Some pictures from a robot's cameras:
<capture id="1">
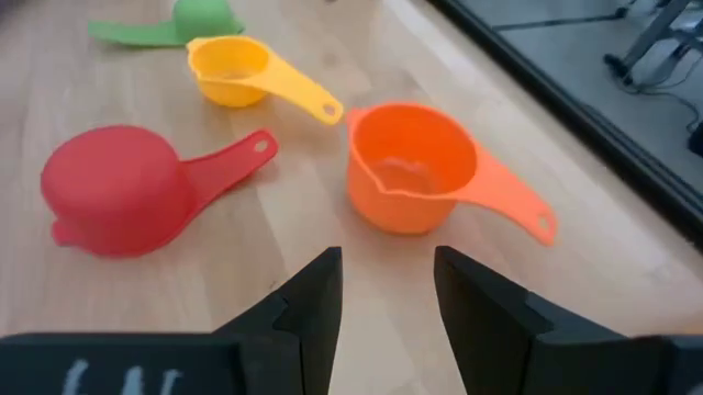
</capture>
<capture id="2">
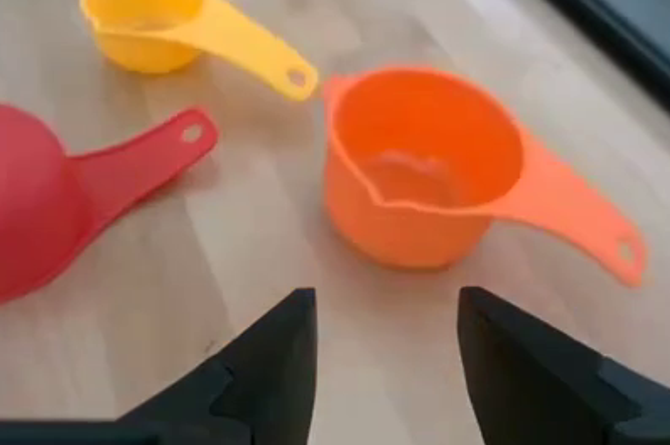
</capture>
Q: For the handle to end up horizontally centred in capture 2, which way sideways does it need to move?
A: left
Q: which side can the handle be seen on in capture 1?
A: right
